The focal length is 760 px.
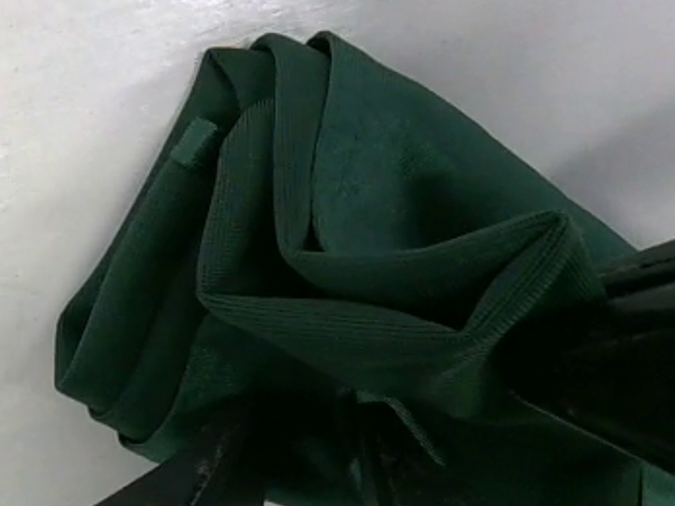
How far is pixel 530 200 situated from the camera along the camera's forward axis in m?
0.147

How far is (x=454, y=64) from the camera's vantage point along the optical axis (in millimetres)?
150

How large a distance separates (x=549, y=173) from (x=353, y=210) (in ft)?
0.182

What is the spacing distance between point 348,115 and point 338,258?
3.1cm

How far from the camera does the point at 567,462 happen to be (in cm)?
14.9

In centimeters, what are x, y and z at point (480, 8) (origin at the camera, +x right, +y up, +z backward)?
(2.7, 4.6, -14.9)

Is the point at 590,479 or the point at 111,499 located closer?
the point at 111,499

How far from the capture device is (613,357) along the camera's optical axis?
0.103m

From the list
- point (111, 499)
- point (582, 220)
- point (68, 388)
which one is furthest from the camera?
point (582, 220)

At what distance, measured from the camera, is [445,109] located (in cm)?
14.2

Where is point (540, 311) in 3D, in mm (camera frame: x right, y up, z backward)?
(29, -9, -109)

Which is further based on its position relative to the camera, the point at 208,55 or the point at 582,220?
the point at 582,220

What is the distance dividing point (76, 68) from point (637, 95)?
0.373 ft

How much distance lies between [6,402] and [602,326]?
102 millimetres

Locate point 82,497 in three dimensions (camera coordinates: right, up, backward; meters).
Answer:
(-0.050, -0.048, -0.143)

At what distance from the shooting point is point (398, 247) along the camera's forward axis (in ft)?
0.440

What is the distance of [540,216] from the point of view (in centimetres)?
10.1

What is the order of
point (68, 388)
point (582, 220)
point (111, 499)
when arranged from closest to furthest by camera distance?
point (111, 499) < point (68, 388) < point (582, 220)

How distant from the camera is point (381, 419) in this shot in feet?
0.421

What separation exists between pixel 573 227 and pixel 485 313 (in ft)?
0.052

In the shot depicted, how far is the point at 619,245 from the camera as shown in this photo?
0.167m

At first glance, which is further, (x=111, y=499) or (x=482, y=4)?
(x=482, y=4)

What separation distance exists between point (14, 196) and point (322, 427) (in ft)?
0.230
